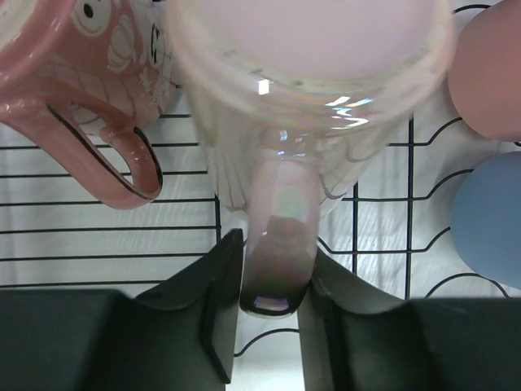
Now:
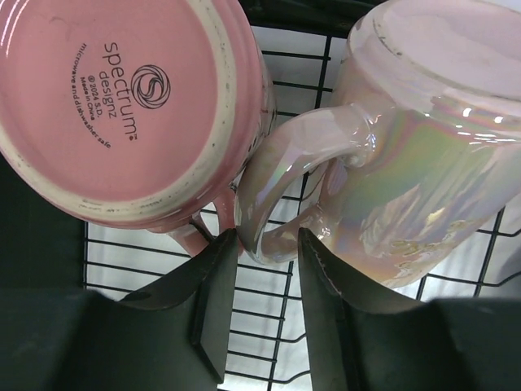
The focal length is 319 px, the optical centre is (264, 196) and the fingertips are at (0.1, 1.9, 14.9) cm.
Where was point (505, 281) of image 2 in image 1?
[431, 192]
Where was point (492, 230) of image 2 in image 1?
[408, 142]
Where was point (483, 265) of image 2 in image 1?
[409, 181]
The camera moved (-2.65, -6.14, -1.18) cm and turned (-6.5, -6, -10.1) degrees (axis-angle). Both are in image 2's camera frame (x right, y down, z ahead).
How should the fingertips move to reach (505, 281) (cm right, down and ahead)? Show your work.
Match in image 1: (431, 192)
Lens distortion: small
Corrected for the turn = (431, 192) rotated by (6.5, 6, 10.1) degrees = (478, 189)
Disparity in y = 189 - 281 = -92 px
Pixels from centre = 189 - 196 = -7 px
Depth = (focal length * move down - pixels from centre * move ahead) / disparity = (319 * (-6.14) - (-7) * (-1.18)) / (-92) = (-1958.66 - 8.26) / (-92) = -1966.92 / (-92) = 21.4 cm
Right of the camera: about 16.4 cm
Down from the camera: about 5.8 cm
From the fingertips = (right, down, depth) - fingertips = (16.4, 5.8, 21.4) - (0.1, 1.9, 14.9) = (16.3, 3.9, 6.5) cm
If I closed now, would that point be between the fingertips? no
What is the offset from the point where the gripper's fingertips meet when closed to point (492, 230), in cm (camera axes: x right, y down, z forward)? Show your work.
Match in image 1: (408, 142)
Lens distortion: small
Corrected for the turn = (408, 142) rotated by (6.5, 6, 10.1) degrees = (465, 131)
Disparity in y = 131 - 230 = -99 px
Pixels from centre = 131 - 196 = -65 px
Depth = (focal length * move down - pixels from centre * move ahead) / disparity = (319 * (-6.14) - (-65) * (-1.18)) / (-99) = (-1958.66 - 76.7) / (-99) = -2035.36 / (-99) = 20.6 cm
Right of the camera: about 14.9 cm
Down from the camera: about 2.3 cm
From the fingertips = (right, down, depth) - fingertips = (14.9, 2.3, 20.6) - (0.1, 1.9, 14.9) = (14.8, 0.4, 5.7) cm
If I closed now, would that point be between the fingertips? no
